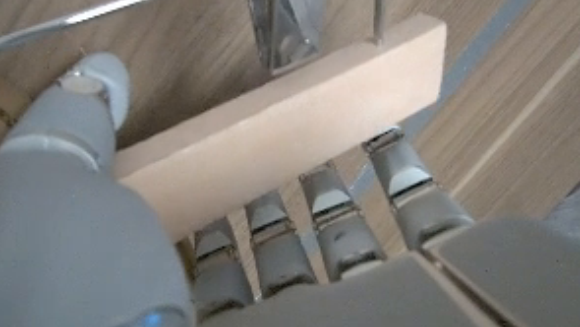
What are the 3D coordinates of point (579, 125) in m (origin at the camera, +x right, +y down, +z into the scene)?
(0.249, -0.030, 0.419)

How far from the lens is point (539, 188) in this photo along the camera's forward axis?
438 mm

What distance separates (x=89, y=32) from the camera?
159mm

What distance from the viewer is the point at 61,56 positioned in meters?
0.157

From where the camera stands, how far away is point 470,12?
0.889 ft

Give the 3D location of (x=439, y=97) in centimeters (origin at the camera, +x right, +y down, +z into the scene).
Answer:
(9.3, -3.8, 29.4)

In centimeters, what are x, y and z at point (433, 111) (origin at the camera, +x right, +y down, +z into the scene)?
(9.0, -3.0, 29.6)

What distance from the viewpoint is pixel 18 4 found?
142 mm

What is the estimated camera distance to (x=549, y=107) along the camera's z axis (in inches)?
14.73

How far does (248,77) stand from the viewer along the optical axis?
0.681 ft

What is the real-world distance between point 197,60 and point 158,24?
2.3 centimetres

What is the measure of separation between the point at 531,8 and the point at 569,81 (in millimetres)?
101

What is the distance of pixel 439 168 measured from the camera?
333mm

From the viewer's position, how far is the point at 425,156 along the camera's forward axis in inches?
12.47
